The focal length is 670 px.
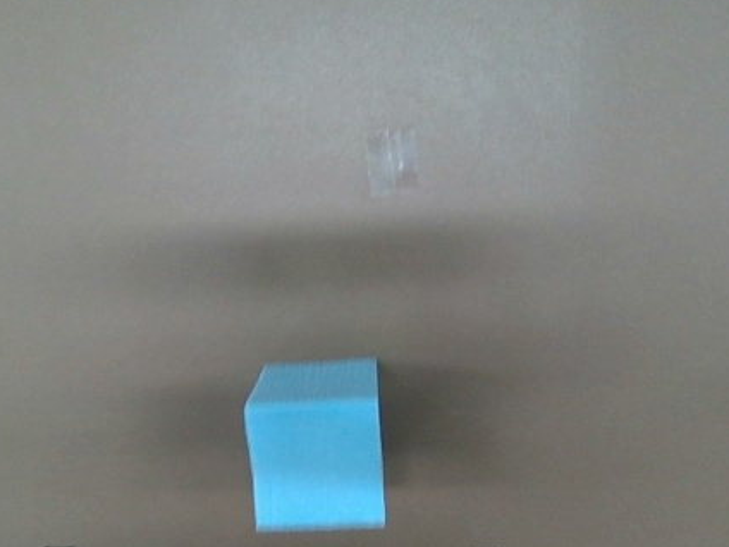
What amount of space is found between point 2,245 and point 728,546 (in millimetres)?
421

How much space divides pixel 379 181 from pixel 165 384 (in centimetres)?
15.5

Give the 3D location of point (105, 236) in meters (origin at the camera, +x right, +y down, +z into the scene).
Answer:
(-0.132, -0.019, 0.333)

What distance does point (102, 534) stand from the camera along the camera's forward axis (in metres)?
0.366

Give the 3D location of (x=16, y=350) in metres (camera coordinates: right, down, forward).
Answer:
(-0.188, 0.041, 0.345)

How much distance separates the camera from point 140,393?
0.350 metres

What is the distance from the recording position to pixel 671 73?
0.318 meters

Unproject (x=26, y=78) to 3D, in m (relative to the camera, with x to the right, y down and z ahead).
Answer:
(-0.164, -0.095, 0.317)

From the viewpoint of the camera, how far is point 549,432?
35.4 centimetres

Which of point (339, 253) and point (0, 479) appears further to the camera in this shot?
point (0, 479)

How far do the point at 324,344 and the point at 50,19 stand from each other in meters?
0.205

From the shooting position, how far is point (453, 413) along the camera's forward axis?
353mm

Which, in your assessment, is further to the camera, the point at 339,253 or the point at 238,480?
the point at 238,480

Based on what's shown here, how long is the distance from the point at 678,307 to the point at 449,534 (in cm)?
17.0

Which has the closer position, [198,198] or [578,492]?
[198,198]

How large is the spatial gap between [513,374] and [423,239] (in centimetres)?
8.5

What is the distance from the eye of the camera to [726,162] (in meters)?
0.327

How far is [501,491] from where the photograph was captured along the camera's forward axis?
1.184 feet

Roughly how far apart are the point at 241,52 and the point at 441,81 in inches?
3.72

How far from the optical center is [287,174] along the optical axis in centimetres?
32.7

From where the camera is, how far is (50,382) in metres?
0.348
